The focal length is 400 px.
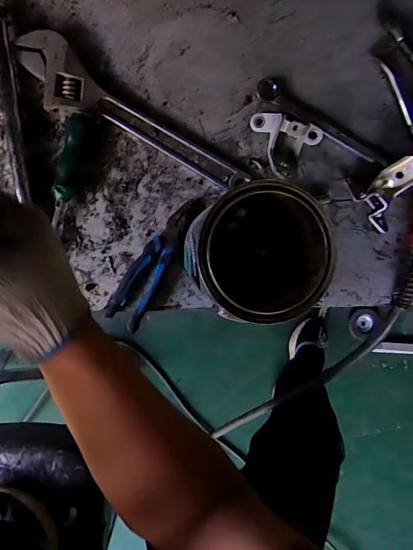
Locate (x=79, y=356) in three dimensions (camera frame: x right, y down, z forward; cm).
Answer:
(-9.6, 6.1, 30.0)

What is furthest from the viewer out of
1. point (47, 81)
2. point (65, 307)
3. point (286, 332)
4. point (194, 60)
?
point (286, 332)

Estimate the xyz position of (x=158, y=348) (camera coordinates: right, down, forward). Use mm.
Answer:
(-131, 204, 1094)

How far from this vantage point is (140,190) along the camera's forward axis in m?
0.565

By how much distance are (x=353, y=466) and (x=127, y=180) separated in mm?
1214

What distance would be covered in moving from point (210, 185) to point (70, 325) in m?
0.360

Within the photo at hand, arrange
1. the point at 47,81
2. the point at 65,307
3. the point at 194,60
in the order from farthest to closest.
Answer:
the point at 194,60 > the point at 47,81 > the point at 65,307

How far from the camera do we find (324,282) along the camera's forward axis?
0.453m

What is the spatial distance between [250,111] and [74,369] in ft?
1.471

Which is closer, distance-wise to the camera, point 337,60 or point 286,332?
point 337,60

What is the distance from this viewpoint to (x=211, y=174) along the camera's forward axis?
1.888 ft

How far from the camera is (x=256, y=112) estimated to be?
0.579m

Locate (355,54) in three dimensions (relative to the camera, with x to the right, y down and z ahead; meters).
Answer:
(0.233, -0.345, 0.620)

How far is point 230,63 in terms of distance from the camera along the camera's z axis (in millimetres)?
579

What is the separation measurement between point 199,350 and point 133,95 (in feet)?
2.338

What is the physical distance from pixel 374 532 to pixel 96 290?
1352 mm

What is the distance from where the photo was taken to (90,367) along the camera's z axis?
30.2 centimetres

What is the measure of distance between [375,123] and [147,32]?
0.366 metres

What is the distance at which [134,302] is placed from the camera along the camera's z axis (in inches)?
22.18

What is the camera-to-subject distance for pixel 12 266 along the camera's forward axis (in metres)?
0.246

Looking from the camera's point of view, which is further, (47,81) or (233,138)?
(233,138)

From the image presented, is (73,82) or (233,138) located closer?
(73,82)

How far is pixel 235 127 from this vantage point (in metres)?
0.581
